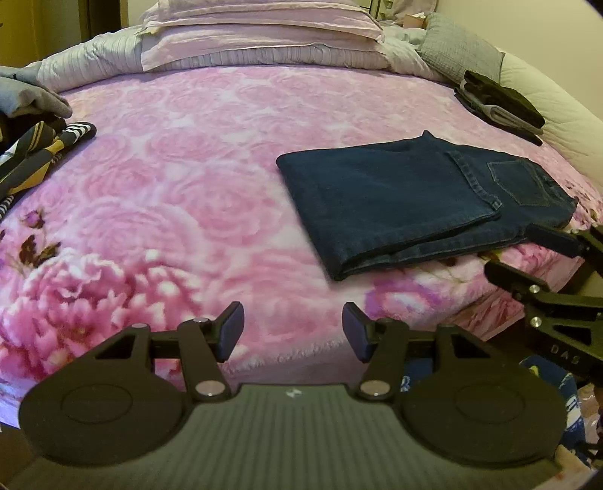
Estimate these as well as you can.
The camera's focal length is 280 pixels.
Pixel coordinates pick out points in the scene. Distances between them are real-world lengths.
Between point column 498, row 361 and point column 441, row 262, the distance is 0.241 metres.
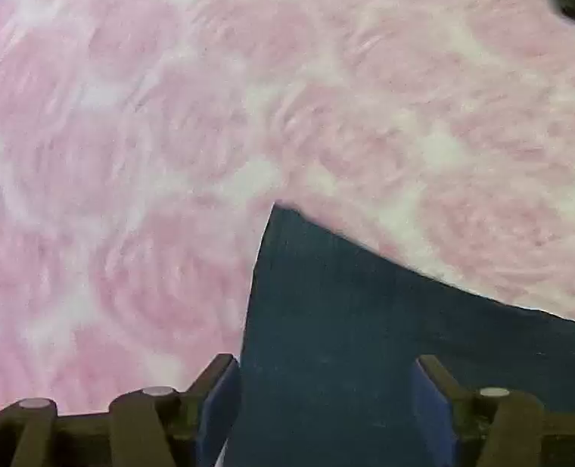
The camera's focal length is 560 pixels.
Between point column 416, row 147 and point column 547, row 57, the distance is 0.205 metres.
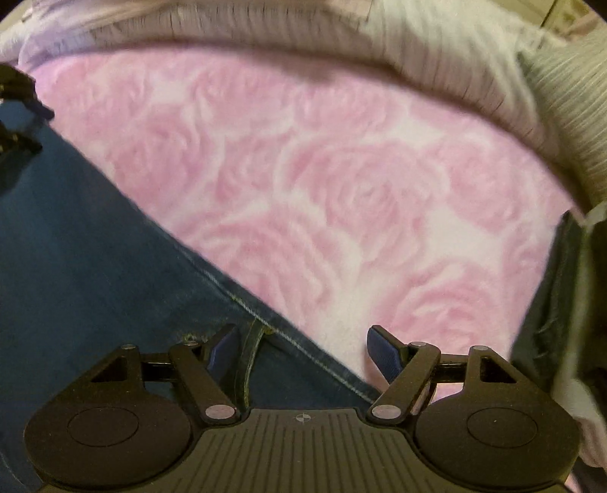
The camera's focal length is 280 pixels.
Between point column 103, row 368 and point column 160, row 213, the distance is 0.156 metres.
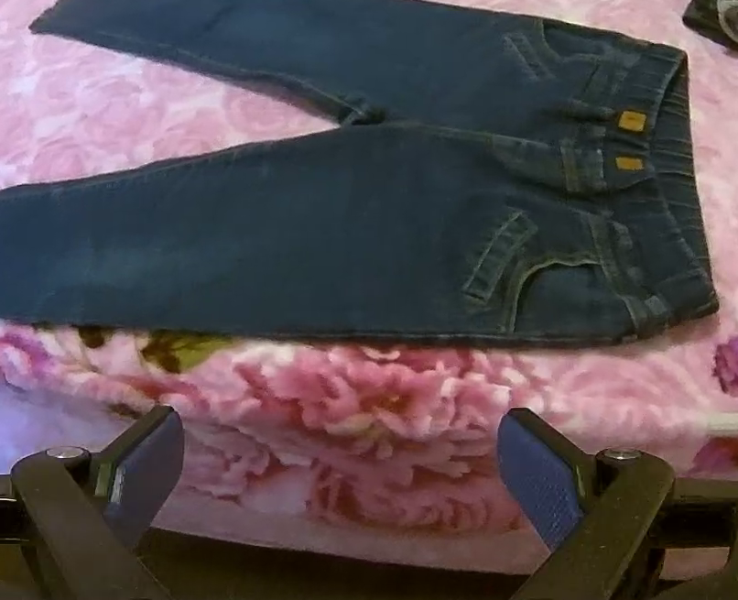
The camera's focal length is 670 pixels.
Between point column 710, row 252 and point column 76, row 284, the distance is 0.572 metres.
